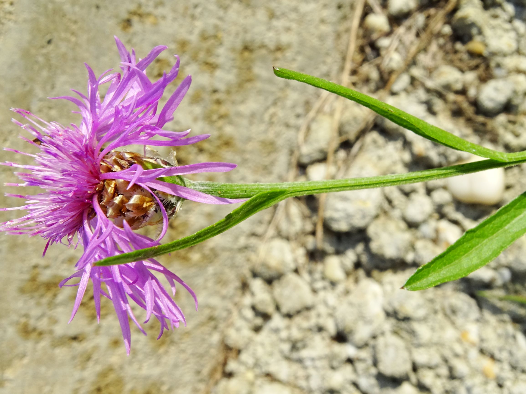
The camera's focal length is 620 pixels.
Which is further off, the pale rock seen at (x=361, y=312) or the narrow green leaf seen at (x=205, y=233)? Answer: pale rock
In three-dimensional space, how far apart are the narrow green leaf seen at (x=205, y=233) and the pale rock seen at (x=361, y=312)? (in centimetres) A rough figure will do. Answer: 8
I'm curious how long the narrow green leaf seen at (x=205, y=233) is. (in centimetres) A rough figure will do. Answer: 3
